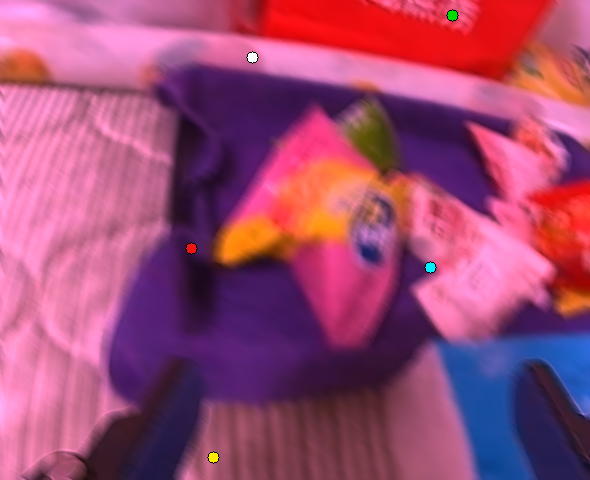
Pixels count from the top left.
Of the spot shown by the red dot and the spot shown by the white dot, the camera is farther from the spot shown by the white dot.
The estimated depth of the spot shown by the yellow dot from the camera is 21 centimetres.
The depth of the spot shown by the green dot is 38 centimetres.
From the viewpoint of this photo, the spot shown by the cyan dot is 30 centimetres away.
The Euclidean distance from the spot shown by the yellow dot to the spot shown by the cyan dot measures 17 centimetres.
